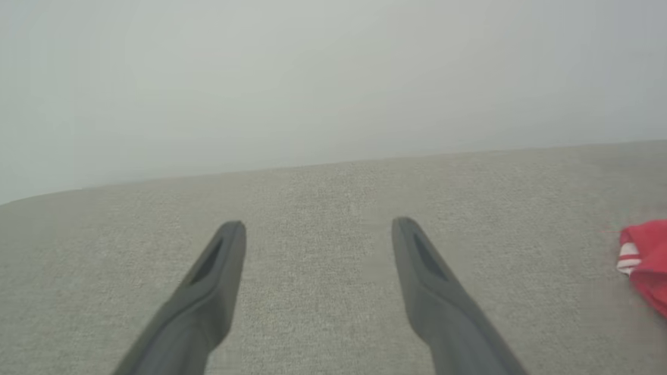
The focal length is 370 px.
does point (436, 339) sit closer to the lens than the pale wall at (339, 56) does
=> Yes.
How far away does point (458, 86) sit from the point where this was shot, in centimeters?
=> 60.4 centimeters.
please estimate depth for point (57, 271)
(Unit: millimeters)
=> 296 millimeters.
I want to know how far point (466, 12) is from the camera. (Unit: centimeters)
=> 55.2 centimeters.
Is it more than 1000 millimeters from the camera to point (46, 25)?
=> No.
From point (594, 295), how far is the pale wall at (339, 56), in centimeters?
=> 46.8 centimeters.
